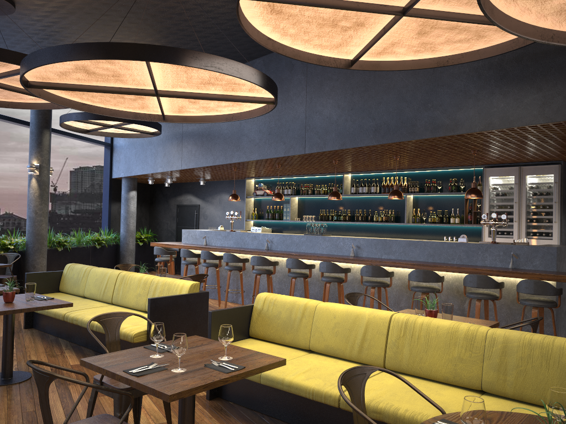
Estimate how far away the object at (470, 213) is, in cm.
876.1
